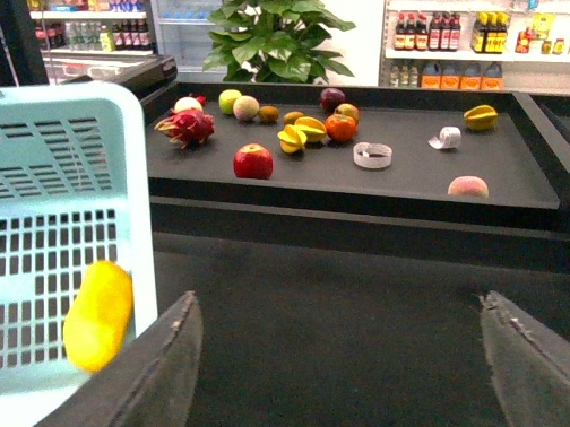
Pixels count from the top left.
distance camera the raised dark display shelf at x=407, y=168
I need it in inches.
Around 44.5in.
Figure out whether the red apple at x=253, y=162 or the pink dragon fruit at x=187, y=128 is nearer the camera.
The red apple.
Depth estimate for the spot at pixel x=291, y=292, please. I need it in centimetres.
Around 74.9cm.
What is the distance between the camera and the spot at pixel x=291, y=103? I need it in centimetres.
Around 158.4cm.
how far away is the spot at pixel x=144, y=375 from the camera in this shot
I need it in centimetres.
Around 7.3cm.
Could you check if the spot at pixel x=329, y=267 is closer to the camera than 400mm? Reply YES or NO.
NO.
